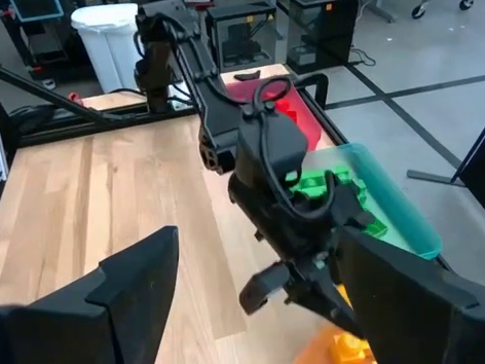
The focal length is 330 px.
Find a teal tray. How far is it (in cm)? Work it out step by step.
Location: (411, 234)
Opposite edges: (325, 149), (438, 253)
Apparent size = sqrt((438 - 325)**2 + (253 - 149)**2) = 154 px
Physical size ~ 25.9 cm
Distance = focal length * physical size / apparent size = 330 * 25.9 / 154 = 55.5 cm
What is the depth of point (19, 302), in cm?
51.6
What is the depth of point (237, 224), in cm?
60.2
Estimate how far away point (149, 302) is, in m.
0.08
